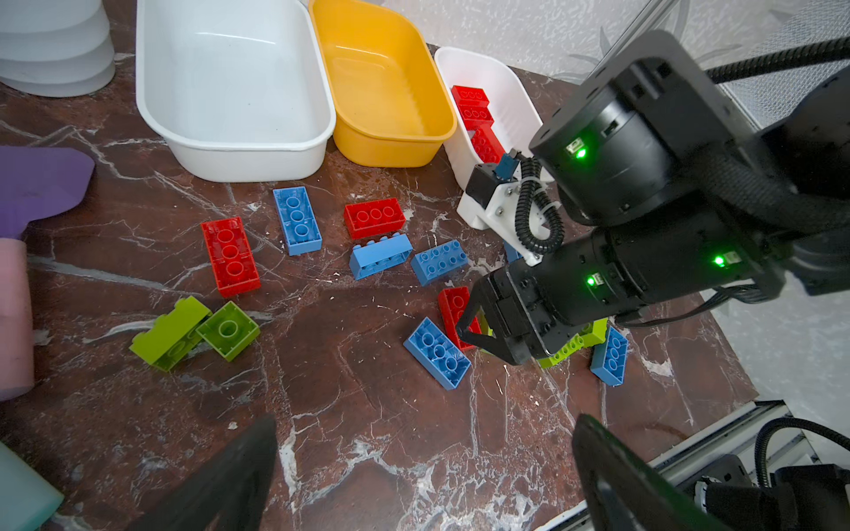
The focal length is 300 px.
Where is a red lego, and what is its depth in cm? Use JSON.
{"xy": [234, 268], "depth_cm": 26.8}
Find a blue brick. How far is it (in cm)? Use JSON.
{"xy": [429, 345], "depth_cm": 29.6}
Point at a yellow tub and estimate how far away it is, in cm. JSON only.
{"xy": [396, 120], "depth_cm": 44.5}
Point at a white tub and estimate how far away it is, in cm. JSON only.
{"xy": [231, 80], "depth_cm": 36.4}
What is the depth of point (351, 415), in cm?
26.8
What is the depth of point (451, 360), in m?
0.30
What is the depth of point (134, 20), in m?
0.35
